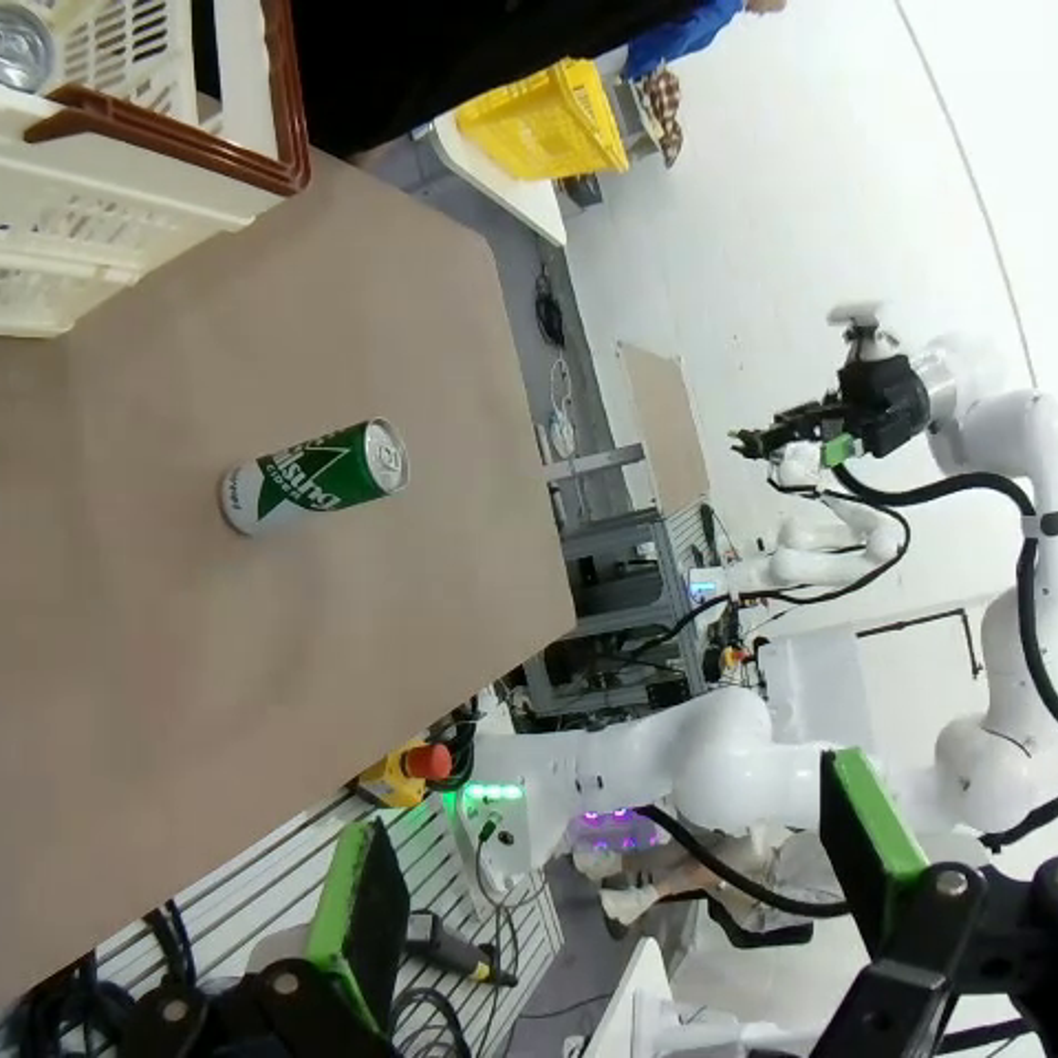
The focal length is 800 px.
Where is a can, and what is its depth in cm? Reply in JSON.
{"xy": [355, 463], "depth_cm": 49.1}
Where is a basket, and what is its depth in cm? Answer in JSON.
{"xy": [545, 126], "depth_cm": 115.1}
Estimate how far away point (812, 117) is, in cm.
391.2
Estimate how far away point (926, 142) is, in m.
3.661
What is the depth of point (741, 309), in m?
4.278
